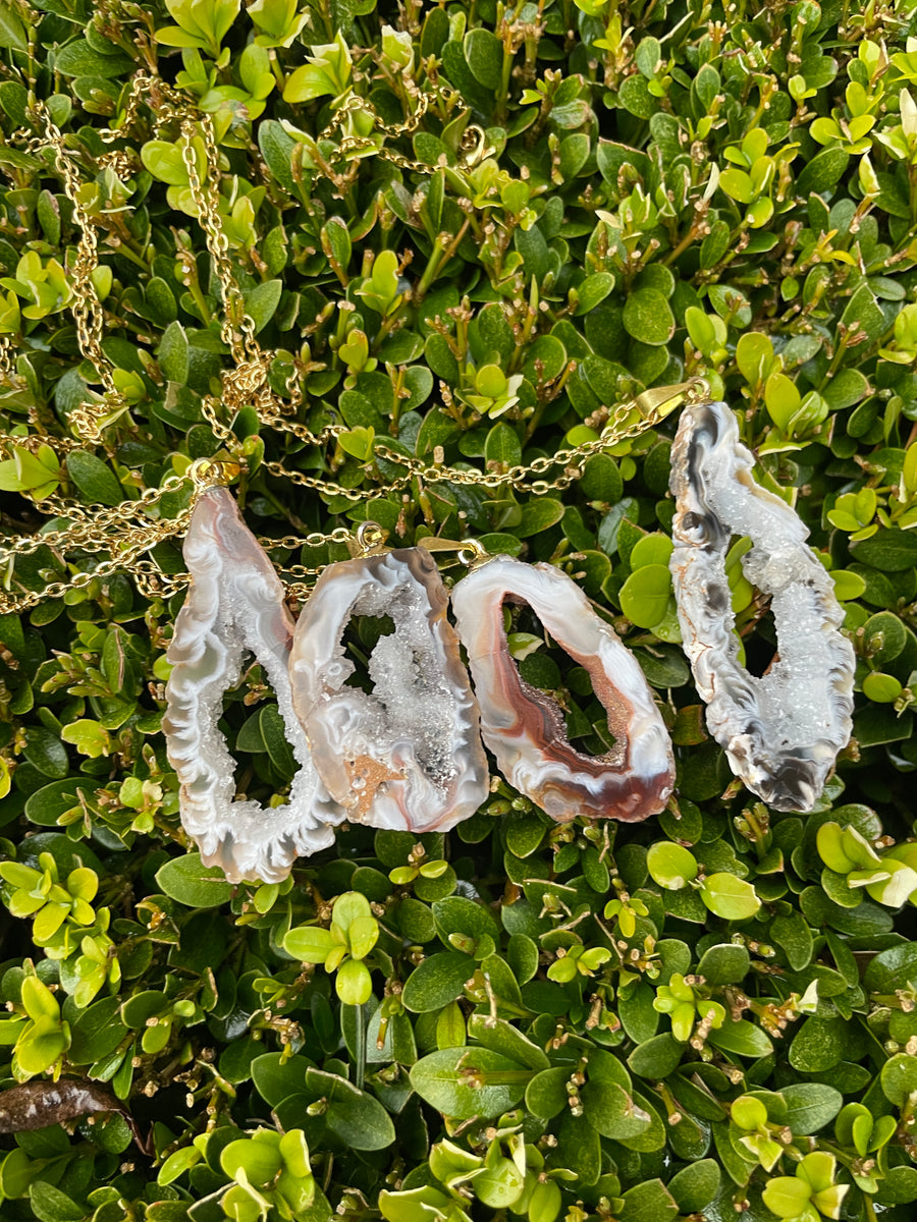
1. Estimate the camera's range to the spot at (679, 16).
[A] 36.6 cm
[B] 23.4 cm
[B] 23.4 cm
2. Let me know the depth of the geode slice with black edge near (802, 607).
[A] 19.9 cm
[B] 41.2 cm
[A] 19.9 cm
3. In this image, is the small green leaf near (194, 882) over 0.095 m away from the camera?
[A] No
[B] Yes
[B] Yes
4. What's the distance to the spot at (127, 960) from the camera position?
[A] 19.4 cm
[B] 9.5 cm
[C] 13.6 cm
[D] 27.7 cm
[A] 19.4 cm
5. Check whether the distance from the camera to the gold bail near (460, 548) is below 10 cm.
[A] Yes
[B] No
[B] No
